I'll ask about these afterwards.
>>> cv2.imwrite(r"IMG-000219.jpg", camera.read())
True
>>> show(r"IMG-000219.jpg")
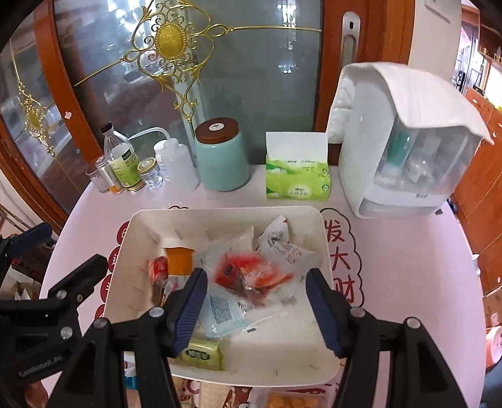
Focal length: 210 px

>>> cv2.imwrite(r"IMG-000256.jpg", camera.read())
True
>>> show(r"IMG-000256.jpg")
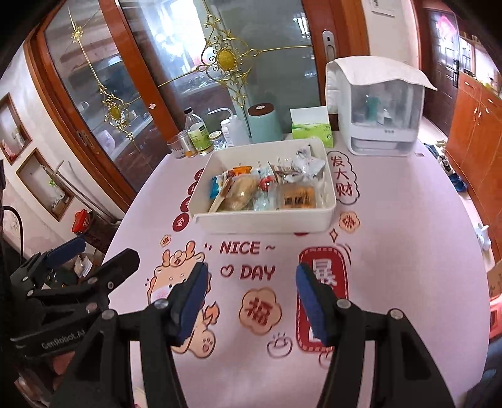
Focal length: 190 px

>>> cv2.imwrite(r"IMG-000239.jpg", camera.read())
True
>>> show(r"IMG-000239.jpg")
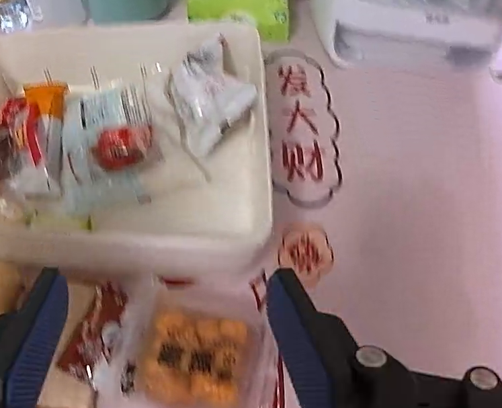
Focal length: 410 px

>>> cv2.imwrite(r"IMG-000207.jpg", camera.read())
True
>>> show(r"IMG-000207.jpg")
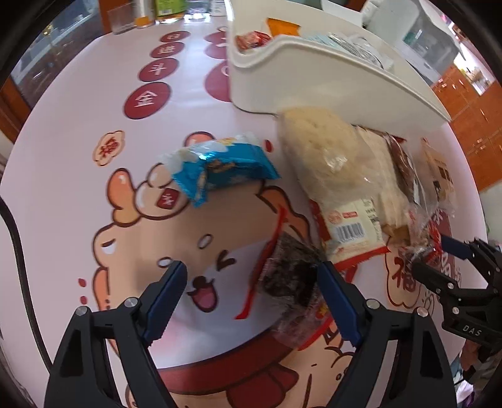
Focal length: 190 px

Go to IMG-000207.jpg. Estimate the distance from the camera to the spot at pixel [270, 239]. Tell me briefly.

134 mm.

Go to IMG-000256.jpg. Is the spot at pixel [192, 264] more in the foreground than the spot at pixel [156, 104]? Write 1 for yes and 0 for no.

1

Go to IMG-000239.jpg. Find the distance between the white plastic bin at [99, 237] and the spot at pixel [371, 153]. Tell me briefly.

Straight line: 288 mm.

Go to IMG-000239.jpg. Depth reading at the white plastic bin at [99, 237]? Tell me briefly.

Roughly 261 mm.

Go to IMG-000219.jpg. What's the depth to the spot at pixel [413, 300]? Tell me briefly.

Somewhere near 251 mm.

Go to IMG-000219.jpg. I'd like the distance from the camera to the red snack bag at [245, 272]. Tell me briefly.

About 272 mm from the camera.

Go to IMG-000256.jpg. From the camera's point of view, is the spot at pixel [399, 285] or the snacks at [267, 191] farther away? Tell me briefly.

The snacks at [267, 191] lie farther out.

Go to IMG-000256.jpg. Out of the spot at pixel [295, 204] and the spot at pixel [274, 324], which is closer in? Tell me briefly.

It's the spot at pixel [274, 324].

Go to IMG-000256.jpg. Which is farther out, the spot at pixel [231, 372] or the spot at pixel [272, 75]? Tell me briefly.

The spot at pixel [272, 75] lies farther out.

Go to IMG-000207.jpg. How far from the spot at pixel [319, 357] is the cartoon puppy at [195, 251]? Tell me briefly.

approx 127 mm

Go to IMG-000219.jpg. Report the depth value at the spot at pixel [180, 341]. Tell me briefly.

It's 64 mm away.

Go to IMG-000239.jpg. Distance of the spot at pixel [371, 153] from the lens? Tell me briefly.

It's roughly 419 mm from the lens.

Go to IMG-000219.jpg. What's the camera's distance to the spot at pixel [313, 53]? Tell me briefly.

The spot at pixel [313, 53] sits about 311 mm away.

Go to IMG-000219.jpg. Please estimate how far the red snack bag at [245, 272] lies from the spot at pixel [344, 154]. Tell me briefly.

The distance is about 304 mm.

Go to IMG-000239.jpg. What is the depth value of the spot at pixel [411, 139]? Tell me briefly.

It's about 432 mm away.

